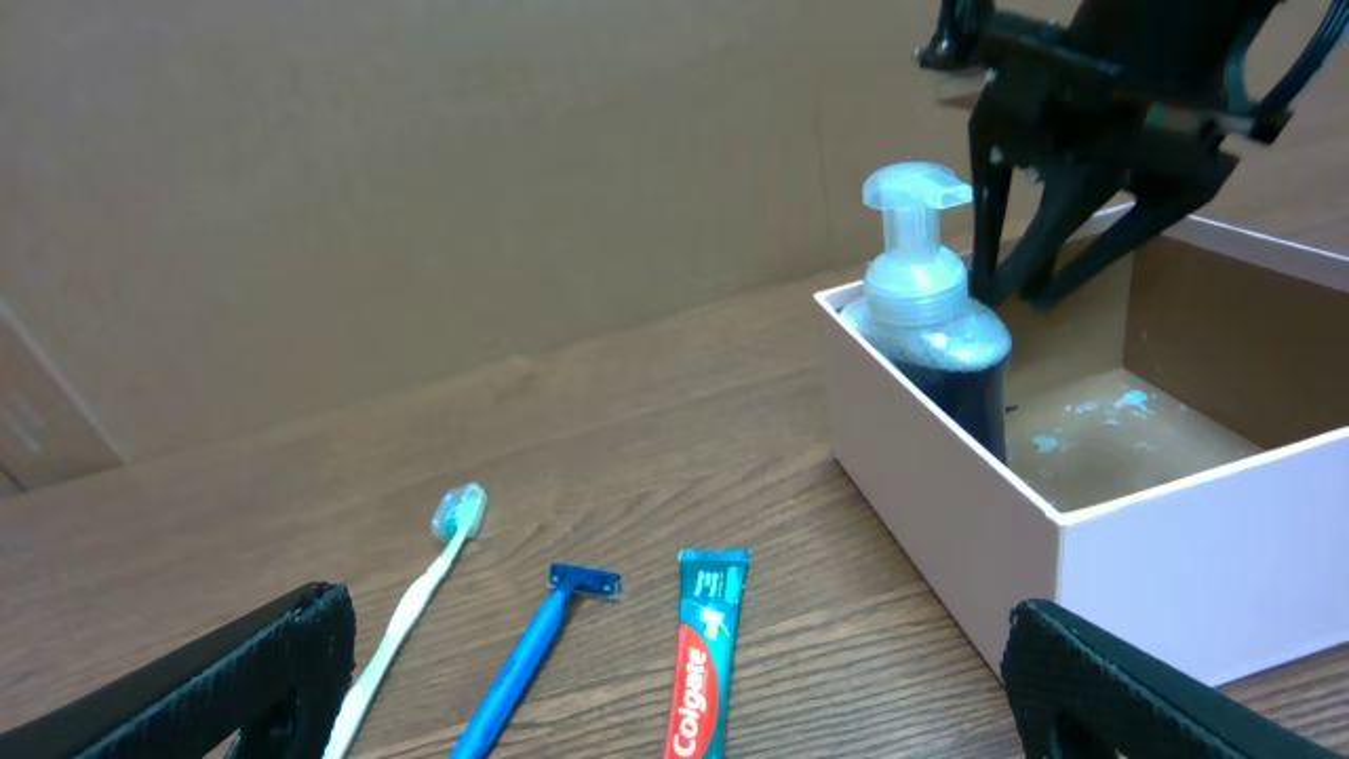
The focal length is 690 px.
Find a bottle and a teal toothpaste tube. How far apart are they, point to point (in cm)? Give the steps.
Bottle: pixel (930, 327), depth ≈ 28.2 cm
Teal toothpaste tube: pixel (713, 570), depth ≈ 33.1 cm
Difference in the image plane ≈ 14.3 cm
Depth difference = 33.1 - 28.2 = 4.9 cm
Total distance = √(difference in the image plane² + depth difference²) = √(14.3² + 4.9²) = 15.1 cm
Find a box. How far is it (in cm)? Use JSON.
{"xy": [1160, 515], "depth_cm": 19.1}
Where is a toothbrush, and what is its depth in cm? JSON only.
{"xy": [456, 519], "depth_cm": 41.0}
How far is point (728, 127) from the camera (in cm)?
55.5
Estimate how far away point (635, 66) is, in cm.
52.1
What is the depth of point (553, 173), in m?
0.546
